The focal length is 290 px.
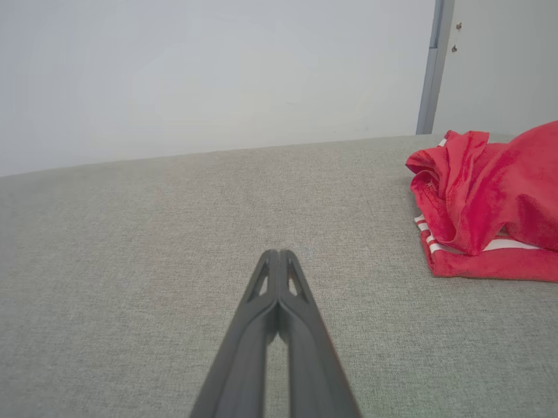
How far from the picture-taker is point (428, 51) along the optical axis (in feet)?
1.693

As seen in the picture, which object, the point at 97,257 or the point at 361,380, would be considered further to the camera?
the point at 97,257

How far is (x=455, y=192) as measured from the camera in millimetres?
224

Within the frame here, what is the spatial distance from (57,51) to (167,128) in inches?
9.63

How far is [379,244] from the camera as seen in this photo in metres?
0.234

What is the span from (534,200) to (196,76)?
553 mm

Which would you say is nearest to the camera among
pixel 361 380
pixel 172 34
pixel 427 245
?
pixel 361 380

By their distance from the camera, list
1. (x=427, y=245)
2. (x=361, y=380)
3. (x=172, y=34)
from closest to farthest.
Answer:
1. (x=361, y=380)
2. (x=427, y=245)
3. (x=172, y=34)

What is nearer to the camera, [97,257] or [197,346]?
[197,346]

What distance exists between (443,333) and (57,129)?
0.787m

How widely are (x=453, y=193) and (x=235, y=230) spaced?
0.608 ft

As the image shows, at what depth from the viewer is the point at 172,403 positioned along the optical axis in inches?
6.47

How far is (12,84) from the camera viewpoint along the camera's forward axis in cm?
57.1

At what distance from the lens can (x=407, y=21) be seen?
0.485 metres

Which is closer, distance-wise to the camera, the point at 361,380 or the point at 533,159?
the point at 361,380

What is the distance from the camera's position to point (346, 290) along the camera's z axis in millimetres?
204

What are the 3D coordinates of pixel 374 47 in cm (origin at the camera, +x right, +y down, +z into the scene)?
(17.1, -28.9, 51.0)

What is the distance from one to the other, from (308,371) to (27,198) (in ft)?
1.712

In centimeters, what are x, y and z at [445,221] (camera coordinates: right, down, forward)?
(13.1, 1.0, 22.5)

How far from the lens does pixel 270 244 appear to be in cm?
24.5

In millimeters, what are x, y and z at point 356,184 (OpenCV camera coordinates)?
(82, -26, 306)

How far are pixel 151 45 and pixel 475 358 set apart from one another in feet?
2.095

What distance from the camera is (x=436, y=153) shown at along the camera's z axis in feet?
0.852
